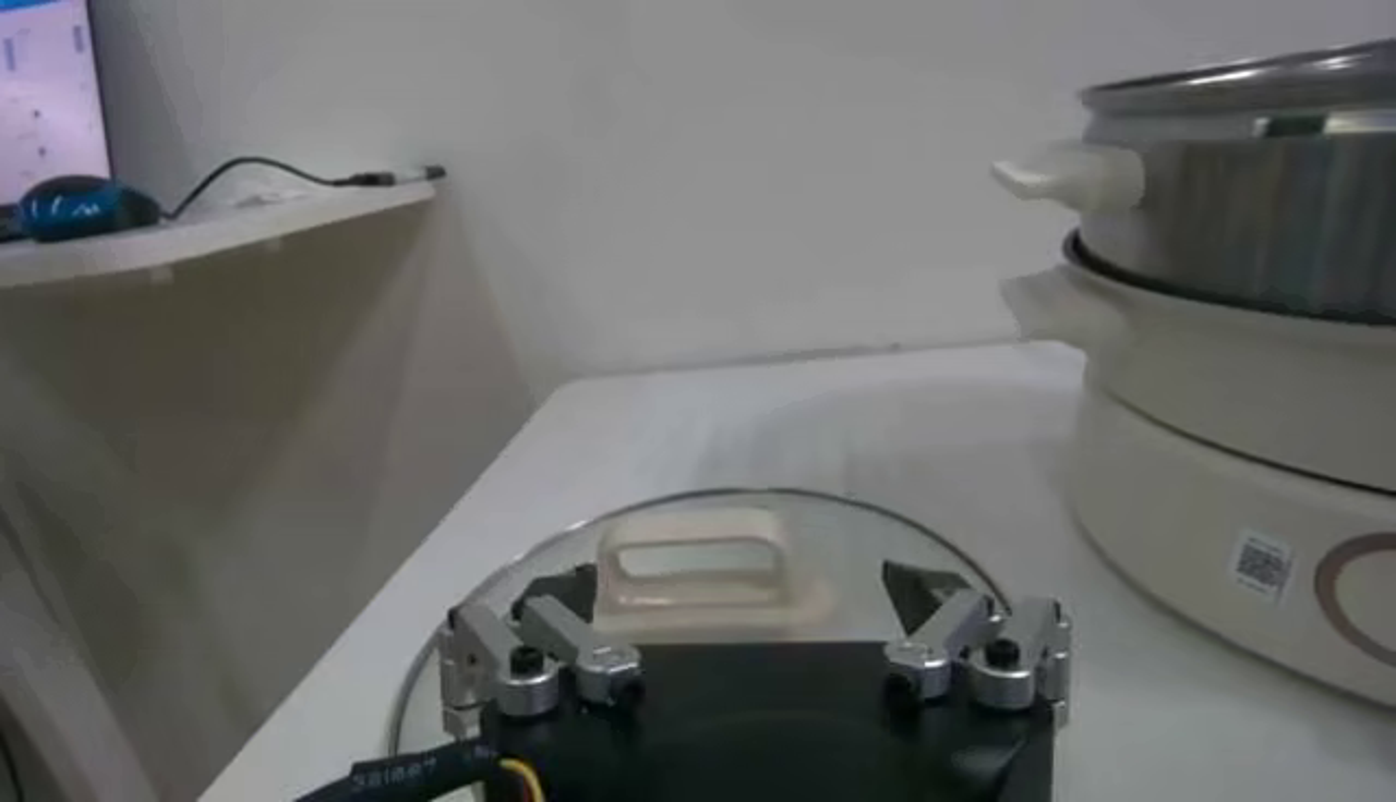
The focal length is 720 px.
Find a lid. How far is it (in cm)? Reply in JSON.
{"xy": [709, 567], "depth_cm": 31.3}
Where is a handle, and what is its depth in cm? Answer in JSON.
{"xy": [1087, 177], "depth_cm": 28.1}
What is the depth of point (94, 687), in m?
0.894
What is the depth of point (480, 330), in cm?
72.5
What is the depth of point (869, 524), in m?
0.407
